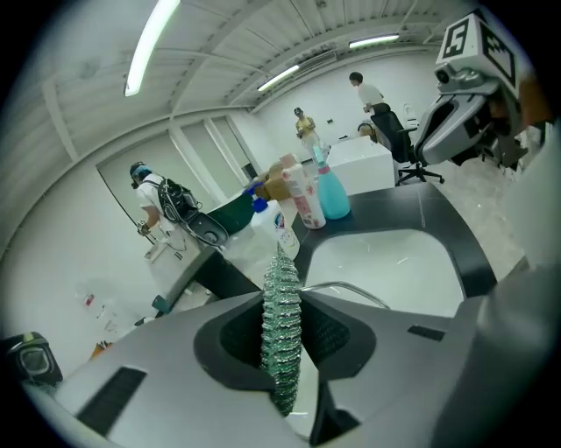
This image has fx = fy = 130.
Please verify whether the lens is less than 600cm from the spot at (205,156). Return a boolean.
True
